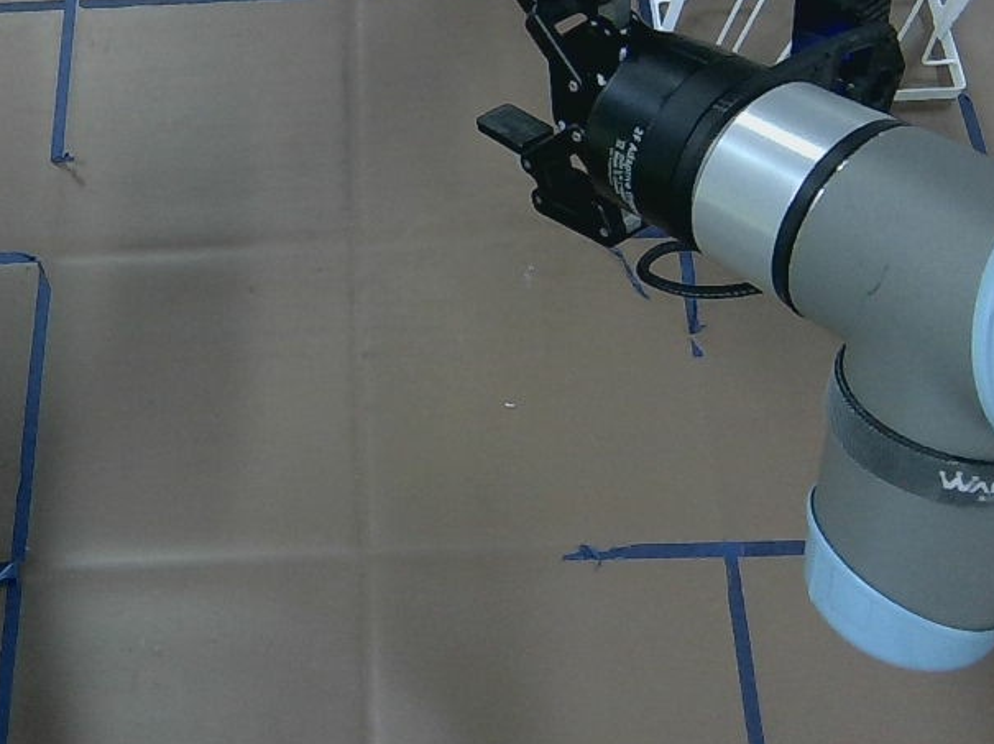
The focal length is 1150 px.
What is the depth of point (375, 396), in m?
0.835
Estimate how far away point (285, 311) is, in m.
0.865
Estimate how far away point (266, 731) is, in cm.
74.5
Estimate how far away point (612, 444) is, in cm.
80.9
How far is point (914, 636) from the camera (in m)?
0.416
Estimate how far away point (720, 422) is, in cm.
81.0
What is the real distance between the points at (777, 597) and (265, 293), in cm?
41.5
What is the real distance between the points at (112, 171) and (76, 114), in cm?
6.3
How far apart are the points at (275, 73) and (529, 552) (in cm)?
43.4
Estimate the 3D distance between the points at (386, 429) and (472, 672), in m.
0.174
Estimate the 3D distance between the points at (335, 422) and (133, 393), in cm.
15.0
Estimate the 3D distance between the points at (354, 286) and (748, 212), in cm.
48.8
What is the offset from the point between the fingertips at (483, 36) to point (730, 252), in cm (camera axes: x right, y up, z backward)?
6.9, -10.8, 15.2
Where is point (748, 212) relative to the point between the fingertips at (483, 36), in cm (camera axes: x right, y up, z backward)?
7.0, -9.4, 16.8
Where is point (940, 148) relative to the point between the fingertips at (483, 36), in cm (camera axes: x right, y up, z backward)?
12.1, -7.5, 19.7
